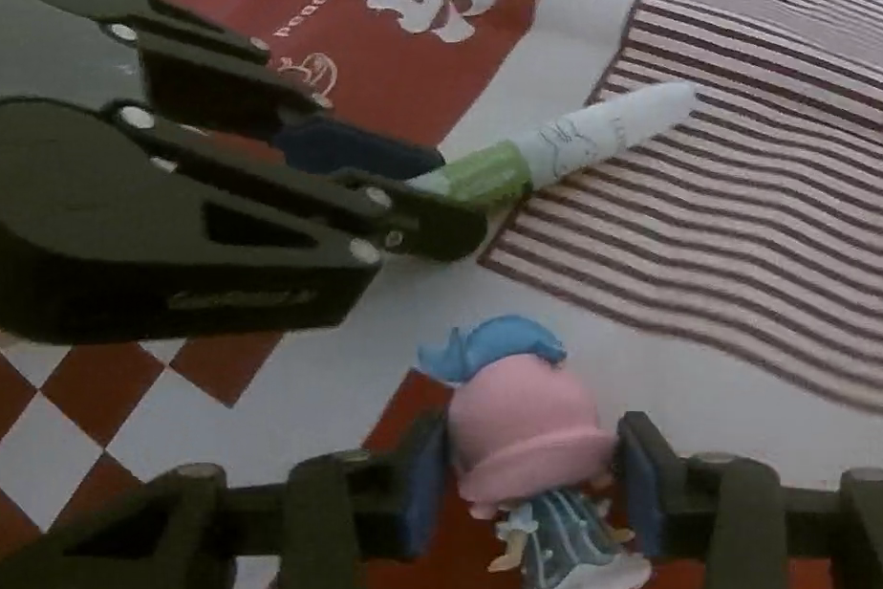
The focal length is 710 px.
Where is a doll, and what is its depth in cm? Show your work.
Position in the image: (527, 438)
Edges: (465, 499), (612, 455)
Apparent span = √((612 − 465)² + (499 − 455)²) = 153 px
Real span ≈ 2.9 cm
Distance = focal length × real span ÷ apparent span = 710 × 2.9 ÷ 153 = 13.5 cm
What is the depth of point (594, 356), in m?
0.188
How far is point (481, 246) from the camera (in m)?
0.212
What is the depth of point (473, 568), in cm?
15.6
